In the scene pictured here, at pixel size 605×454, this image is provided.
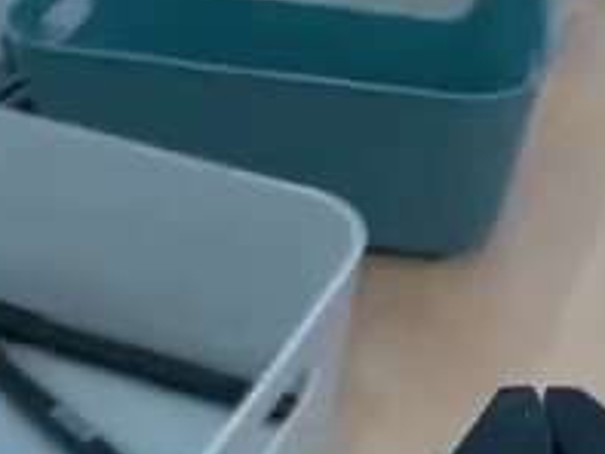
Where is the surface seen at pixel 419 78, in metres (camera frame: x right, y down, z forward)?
(0.056, -0.070, 0.469)

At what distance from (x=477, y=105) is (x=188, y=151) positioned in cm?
10.6

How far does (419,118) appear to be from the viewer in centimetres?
34.3

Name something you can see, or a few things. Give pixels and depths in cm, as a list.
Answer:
- teal bin (284, 81): 34.2 cm

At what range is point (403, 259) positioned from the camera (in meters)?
0.39

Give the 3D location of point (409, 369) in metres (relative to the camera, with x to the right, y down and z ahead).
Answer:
(0.037, 0.049, 0.338)

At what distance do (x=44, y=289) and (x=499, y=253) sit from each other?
6.76 inches

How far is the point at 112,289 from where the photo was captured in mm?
329

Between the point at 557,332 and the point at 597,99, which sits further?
the point at 597,99

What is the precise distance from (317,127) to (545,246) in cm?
11.2

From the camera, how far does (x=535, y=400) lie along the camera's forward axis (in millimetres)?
99

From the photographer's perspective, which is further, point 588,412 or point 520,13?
point 520,13

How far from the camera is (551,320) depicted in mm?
359

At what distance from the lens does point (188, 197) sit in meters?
0.30

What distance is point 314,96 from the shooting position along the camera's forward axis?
1.128 feet

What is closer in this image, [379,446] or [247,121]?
[379,446]

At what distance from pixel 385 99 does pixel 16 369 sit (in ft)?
0.48

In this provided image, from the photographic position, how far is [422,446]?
1.011ft
